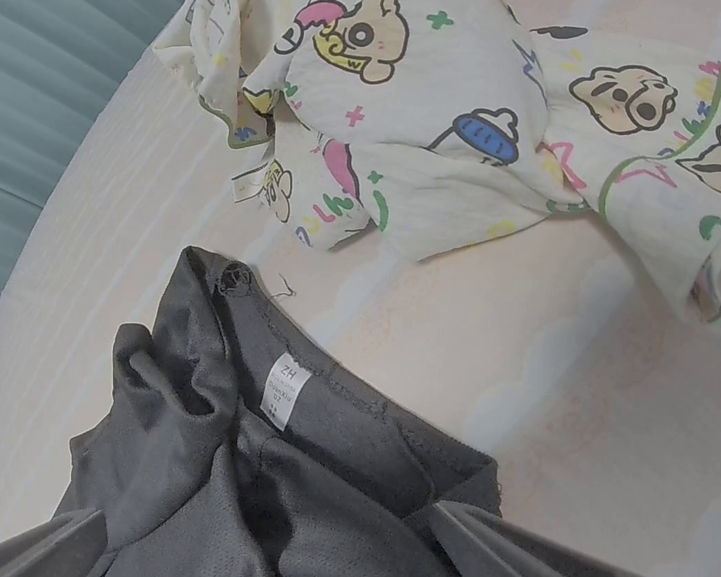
nearer to lens (the spot at pixel (242, 143) / the spot at pixel (347, 311)) ... the spot at pixel (347, 311)
3D dist the spot at pixel (347, 311) to the spot at pixel (174, 146) ... 0.315 m
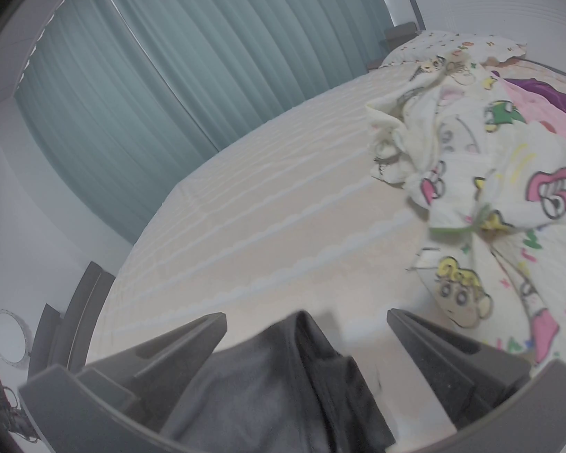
nearer to lens (the spot at pixel (393, 169) / the spot at pixel (392, 375)) ... the spot at pixel (392, 375)
3D dist the spot at pixel (392, 375) to the spot at pixel (293, 163) ... 0.358 m
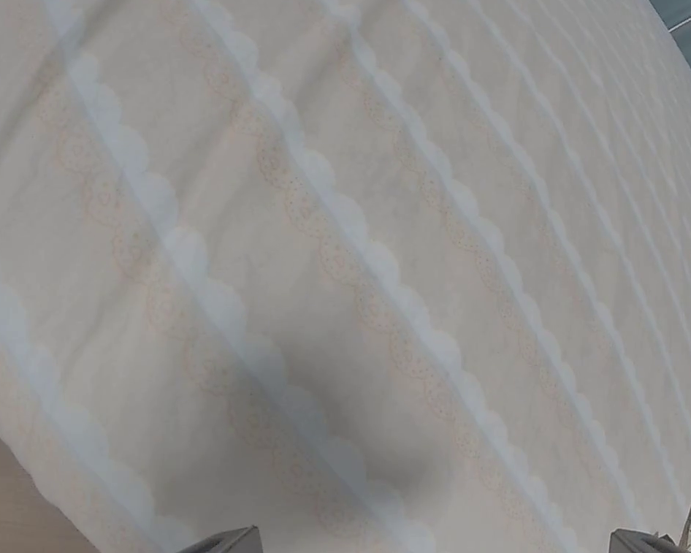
nearer to lens (the spot at pixel (195, 65) / the spot at pixel (348, 456)) ... the spot at pixel (348, 456)
3D dist the spot at pixel (195, 65) to the spot at pixel (435, 286) ... 0.169 m
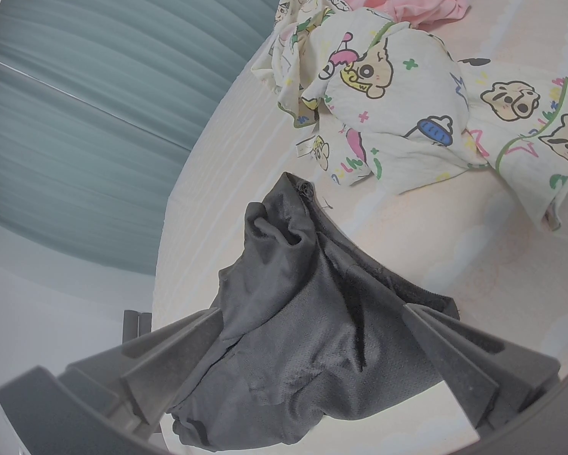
nearer to lens (the spot at pixel (208, 289) / the spot at pixel (351, 343)) ... the spot at pixel (351, 343)
3D dist the spot at pixel (136, 187) to the spot at pixel (353, 375) ... 1.928 m
